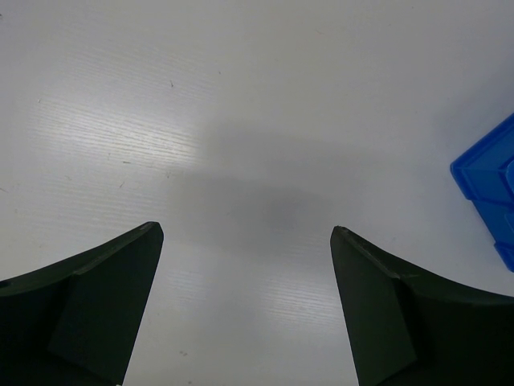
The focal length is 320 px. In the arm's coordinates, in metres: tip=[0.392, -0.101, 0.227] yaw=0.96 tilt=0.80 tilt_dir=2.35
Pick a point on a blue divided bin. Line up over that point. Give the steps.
Blue divided bin: pixel (483, 172)
Where the gripper would land: (217, 192)
Gap right in the image ≈ 0.294 m
Gap up in the image ≈ 0.025 m
Image right, in the arm's axes = (cos(yaw), sin(yaw)) = (cos(0.96), sin(0.96)) = (0.574, 0.819)
Image up, in the arm's axes = (-sin(yaw), cos(yaw)) = (-0.819, 0.574)
Move = gap right * image right + gap up * image up = 0.294 * (0.574, 0.819) + 0.025 * (-0.819, 0.574) = (0.148, 0.255) m
Goal = tip + move = (0.392, -0.101) + (0.148, 0.255) = (0.540, 0.154) m
Distance to move = sqrt(0.148^2 + 0.255^2) = 0.295 m
Lined up before moving (within 0.02 m)? 0.295 >= 0.02, so no
